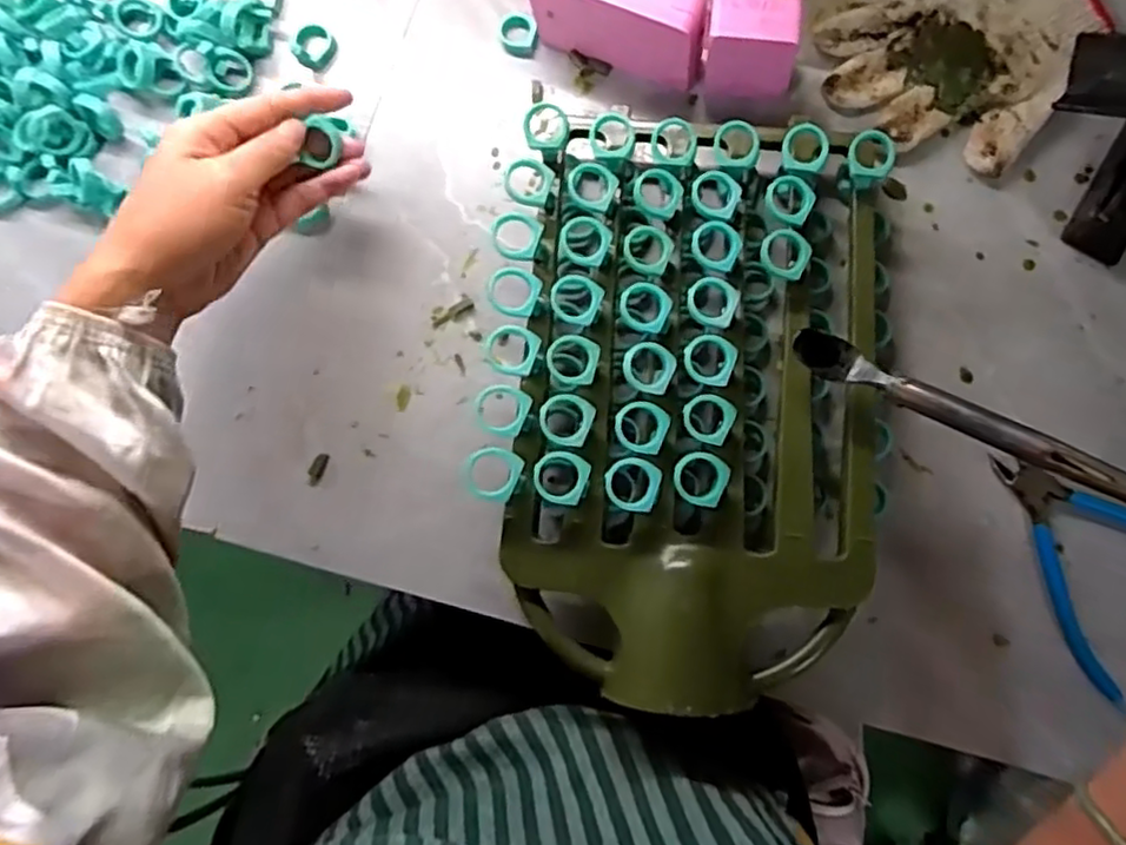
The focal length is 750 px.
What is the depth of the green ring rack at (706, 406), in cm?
42.9
